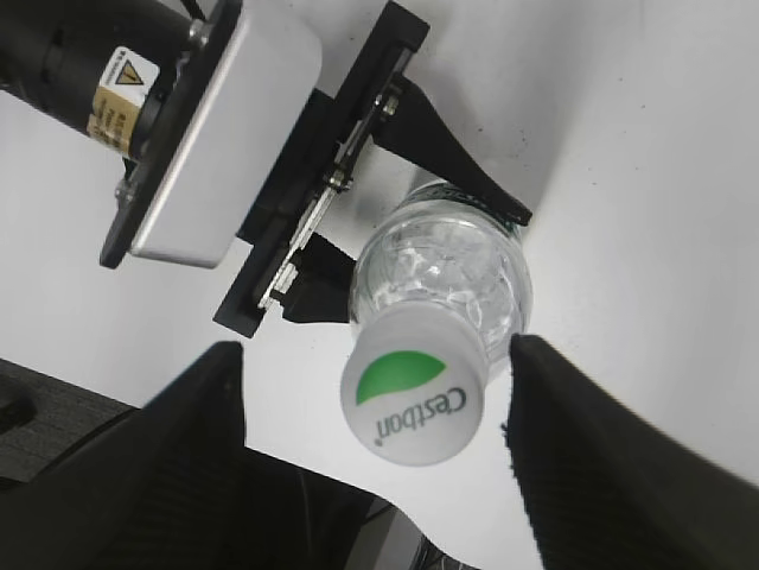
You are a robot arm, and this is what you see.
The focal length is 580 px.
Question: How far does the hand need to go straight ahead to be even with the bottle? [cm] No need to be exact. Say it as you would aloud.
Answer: Four centimetres

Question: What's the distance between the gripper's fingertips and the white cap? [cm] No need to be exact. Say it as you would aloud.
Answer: One centimetre

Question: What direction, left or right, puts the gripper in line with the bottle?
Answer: Right

